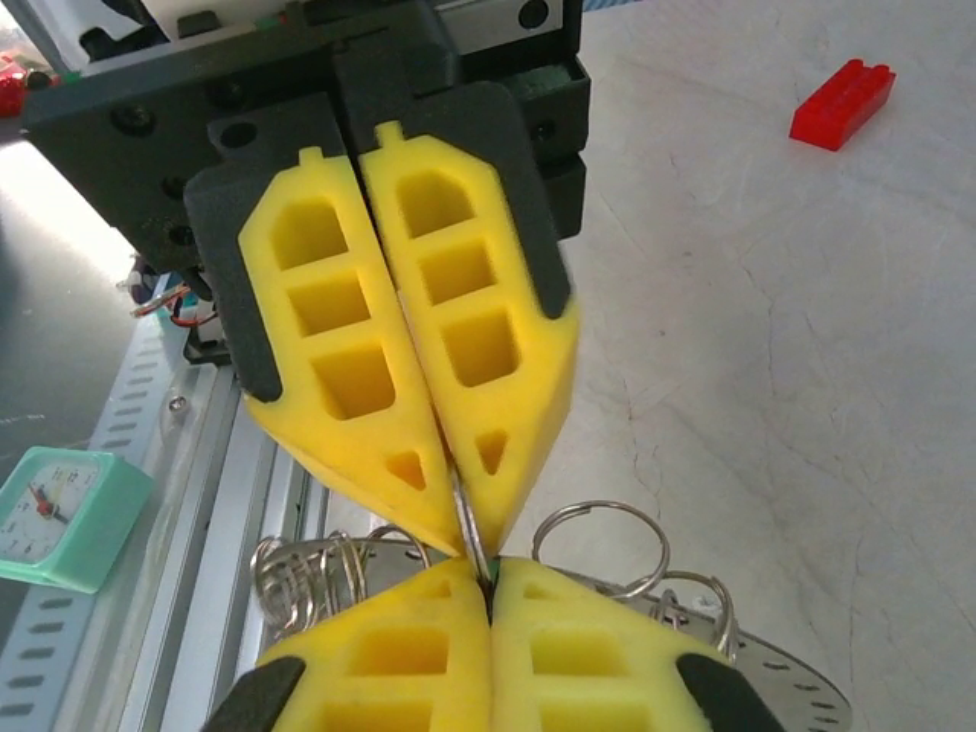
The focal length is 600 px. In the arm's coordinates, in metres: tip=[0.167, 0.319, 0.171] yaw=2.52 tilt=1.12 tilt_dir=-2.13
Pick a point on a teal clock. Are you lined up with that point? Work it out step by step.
Teal clock: pixel (72, 504)
Spot straight below the gripper: (551, 726)
Error right in the image ≈ -0.219 m
Error up in the image ≈ 0.093 m
Image right, in the arm's axes = (cos(yaw), sin(yaw)) = (cos(2.52), sin(2.52)) = (-0.813, 0.582)
Image up, in the arm's axes = (-sin(yaw), cos(yaw)) = (-0.582, -0.813)
Move = error right * image right + error up * image up = -0.219 * (-0.813, 0.582) + 0.093 * (-0.582, -0.813) = (0.124, -0.203) m
Goal = tip + move = (0.167, 0.319) + (0.124, -0.203) = (0.291, 0.116) m
Distance to move = sqrt(0.124^2 + (-0.203)^2) = 0.238 m
Lined up (within 0.02 m)? 0.238 >= 0.02, so no
